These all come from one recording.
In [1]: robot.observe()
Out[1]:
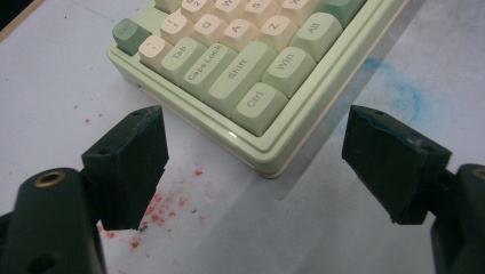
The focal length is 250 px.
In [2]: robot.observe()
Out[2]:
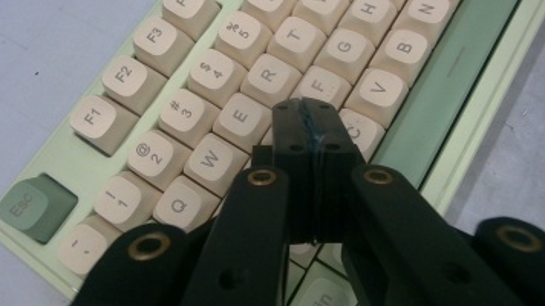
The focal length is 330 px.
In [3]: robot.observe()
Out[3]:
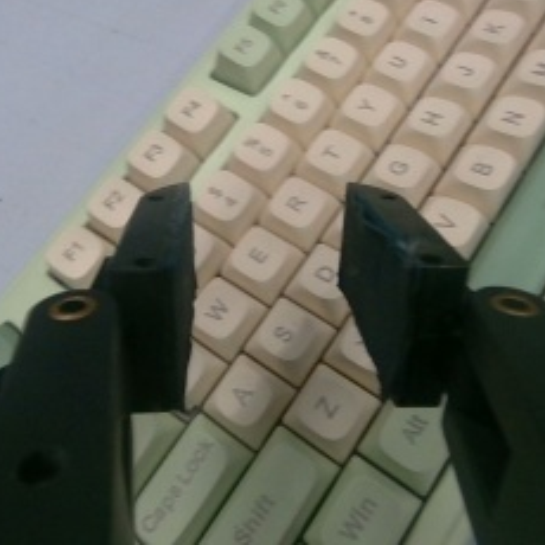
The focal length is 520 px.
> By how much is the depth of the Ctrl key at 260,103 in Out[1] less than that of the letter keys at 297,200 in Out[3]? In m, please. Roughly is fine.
0.04
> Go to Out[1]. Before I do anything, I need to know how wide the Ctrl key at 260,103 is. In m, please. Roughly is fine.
0.02
